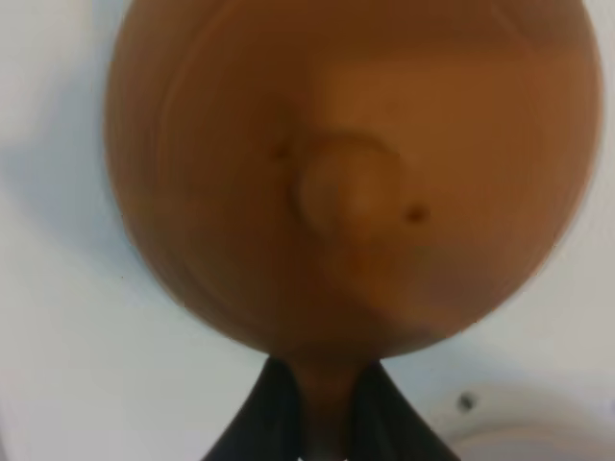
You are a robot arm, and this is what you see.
Question: what depth is the spot at (551, 437) at
[A] 74 millimetres
[B] 141 millimetres
[C] 515 millimetres
[D] 270 millimetres
Answer: [D] 270 millimetres

Question: How far back from the spot at (563, 278) is the spot at (77, 433) along the optical axis?
[A] 89 millimetres
[B] 56 millimetres
Answer: [A] 89 millimetres

Question: What distance separates the spot at (27, 425) from the camera?
[A] 714 millimetres
[B] 340 millimetres
[C] 1496 millimetres
Answer: [B] 340 millimetres

Question: Roughly how much farther back than the spot at (609, 160) is the spot at (497, 373)?
[A] 433 millimetres
[B] 210 millimetres
[C] 102 millimetres
[D] 50 millimetres
Answer: [D] 50 millimetres

Question: The spot at (84, 44) is how far from the camera?
[A] 457 millimetres
[B] 243 millimetres
[C] 130 millimetres
Answer: [B] 243 millimetres

